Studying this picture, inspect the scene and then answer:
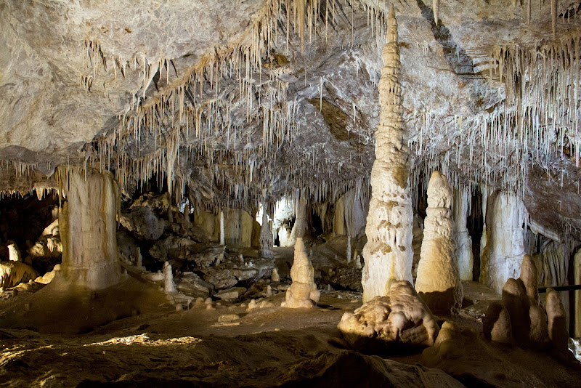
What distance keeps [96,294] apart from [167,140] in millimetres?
4689

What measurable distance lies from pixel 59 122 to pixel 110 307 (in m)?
5.06

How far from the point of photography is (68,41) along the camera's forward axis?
22.1 ft

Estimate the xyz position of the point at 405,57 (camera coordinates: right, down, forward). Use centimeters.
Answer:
(257, -304, 888)

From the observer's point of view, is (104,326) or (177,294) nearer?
(104,326)

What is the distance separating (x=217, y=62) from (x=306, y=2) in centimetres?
228

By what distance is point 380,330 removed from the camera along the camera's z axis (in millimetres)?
4566

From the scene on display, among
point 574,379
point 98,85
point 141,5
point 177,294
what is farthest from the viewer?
point 177,294

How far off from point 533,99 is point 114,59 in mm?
9083

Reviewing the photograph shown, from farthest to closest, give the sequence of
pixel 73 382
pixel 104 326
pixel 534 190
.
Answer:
pixel 534 190
pixel 104 326
pixel 73 382

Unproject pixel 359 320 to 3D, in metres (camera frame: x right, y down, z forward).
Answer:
(0.84, 1.53, 4.83)

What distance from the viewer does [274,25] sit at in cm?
704

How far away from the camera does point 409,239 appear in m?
7.52

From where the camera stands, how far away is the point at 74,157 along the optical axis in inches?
404

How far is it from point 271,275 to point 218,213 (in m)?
5.81

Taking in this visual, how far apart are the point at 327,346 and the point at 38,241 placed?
16640 mm

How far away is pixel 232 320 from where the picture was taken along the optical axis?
8883 mm

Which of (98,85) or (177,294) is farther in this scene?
(177,294)

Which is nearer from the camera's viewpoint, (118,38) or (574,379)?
(574,379)

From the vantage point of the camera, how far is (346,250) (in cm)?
2114

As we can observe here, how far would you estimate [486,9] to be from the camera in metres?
6.88

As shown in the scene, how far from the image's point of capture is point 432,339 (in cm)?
459

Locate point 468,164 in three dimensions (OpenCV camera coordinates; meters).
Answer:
(6.45, -1.06, 14.41)
